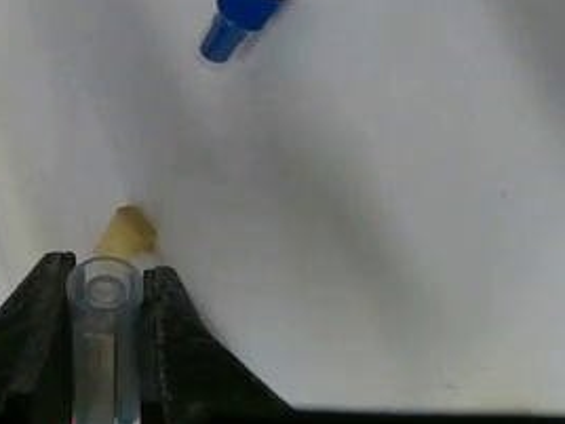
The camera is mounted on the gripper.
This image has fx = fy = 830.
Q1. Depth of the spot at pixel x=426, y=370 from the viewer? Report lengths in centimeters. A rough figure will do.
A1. 32 cm

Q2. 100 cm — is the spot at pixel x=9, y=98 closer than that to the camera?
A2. yep

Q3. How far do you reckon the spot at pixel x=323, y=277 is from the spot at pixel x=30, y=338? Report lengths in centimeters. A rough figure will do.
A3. 25 cm

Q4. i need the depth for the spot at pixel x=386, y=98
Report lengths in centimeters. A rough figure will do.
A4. 32 cm

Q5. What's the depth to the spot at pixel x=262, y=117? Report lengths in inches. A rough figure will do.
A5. 14 in

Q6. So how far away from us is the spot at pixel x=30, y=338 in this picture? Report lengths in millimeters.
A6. 101 mm

